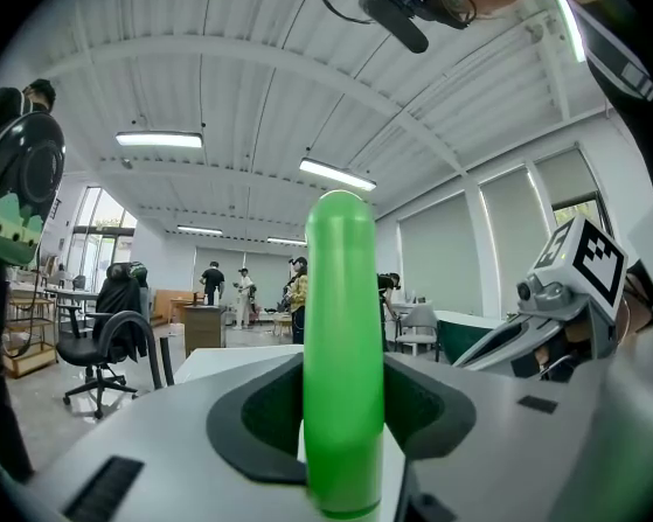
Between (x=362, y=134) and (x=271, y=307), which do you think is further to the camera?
(x=271, y=307)

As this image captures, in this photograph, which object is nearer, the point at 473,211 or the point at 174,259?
the point at 473,211

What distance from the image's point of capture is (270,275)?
5.070 meters

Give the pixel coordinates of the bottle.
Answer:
[342,347]

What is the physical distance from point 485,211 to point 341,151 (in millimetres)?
2321

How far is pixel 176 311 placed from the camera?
4.094m

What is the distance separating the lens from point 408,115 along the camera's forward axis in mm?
1570

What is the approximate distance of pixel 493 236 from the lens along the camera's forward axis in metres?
1.960

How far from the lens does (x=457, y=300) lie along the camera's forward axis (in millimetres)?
2396

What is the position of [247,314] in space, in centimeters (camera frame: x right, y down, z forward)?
(-226.3, 150.3, 466.4)

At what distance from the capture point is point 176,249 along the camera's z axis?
4.328 meters

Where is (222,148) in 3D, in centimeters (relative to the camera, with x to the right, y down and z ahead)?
(-147.5, -158.7, 209.1)

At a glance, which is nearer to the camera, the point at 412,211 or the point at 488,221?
the point at 488,221

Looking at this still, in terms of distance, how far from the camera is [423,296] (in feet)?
9.717

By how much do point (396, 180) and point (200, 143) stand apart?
296.2 centimetres

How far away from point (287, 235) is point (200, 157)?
3034mm

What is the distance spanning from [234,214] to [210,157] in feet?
6.402

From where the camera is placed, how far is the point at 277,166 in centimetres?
256.3
